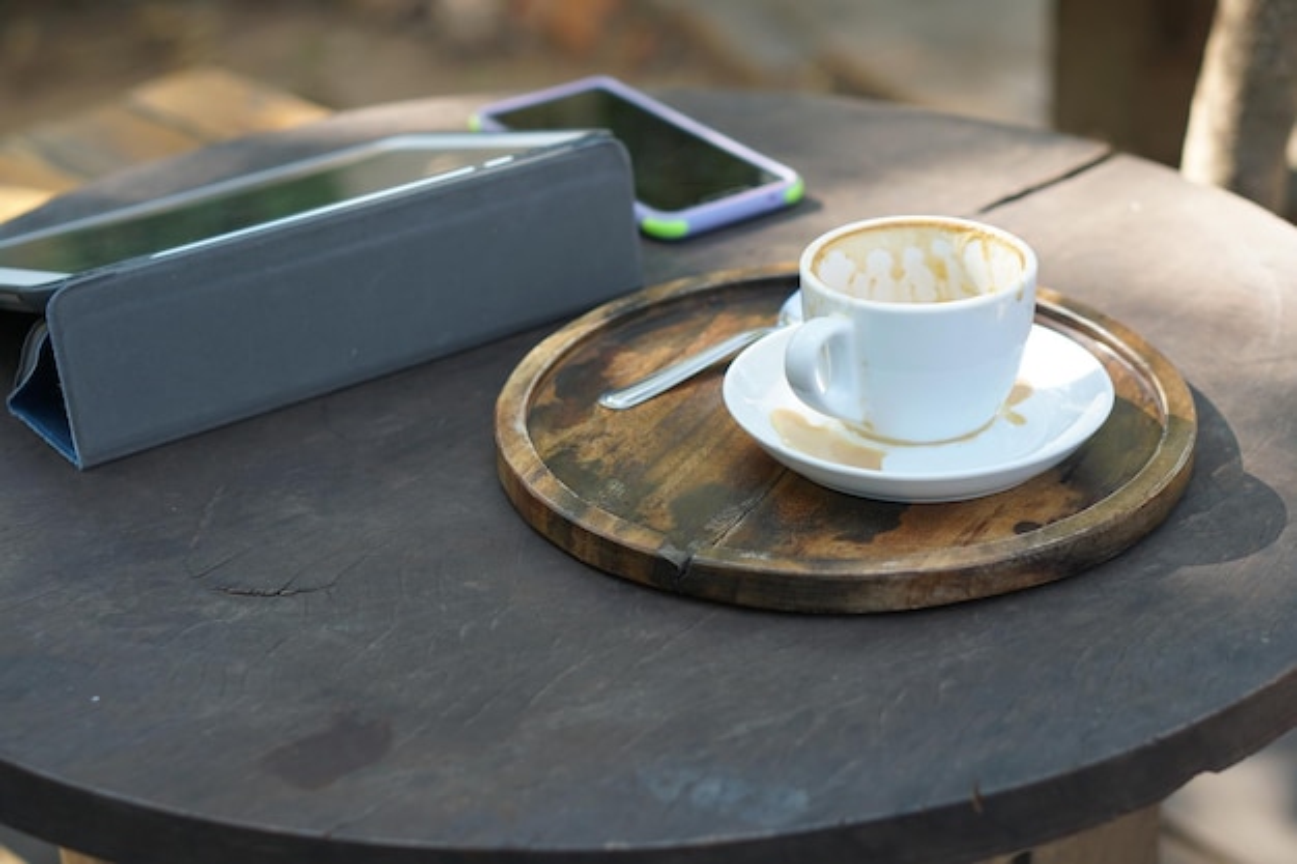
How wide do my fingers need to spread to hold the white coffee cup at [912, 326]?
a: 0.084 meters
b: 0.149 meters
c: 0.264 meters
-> a
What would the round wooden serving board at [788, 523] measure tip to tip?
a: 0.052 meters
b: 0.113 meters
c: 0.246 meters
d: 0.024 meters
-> c
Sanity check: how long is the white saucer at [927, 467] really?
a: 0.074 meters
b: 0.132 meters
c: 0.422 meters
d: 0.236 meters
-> b
